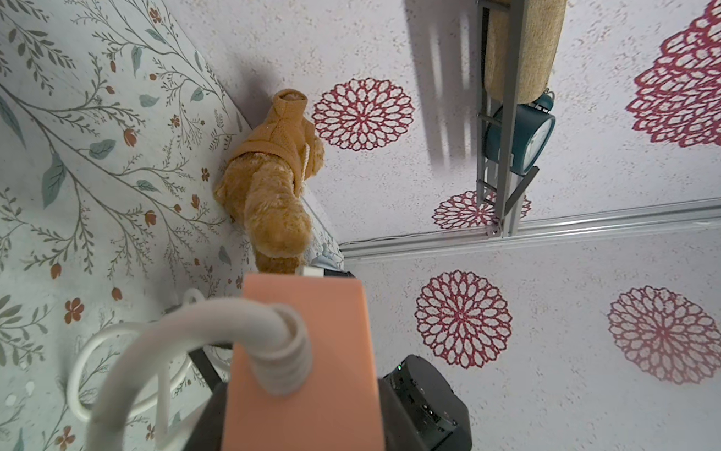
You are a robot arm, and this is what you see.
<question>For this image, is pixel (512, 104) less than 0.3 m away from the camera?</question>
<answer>No</answer>
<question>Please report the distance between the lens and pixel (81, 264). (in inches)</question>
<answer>The camera is 9.9 in from pixel (81, 264).</answer>
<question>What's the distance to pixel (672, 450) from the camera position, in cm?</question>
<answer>Roughly 77.9 cm.</answer>
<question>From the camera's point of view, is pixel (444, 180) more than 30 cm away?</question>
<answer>Yes</answer>
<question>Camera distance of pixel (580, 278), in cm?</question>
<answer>The camera is 92.2 cm from pixel (580, 278).</answer>
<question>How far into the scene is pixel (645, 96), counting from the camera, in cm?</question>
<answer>Pixel (645, 96) sits about 61.0 cm away.</answer>
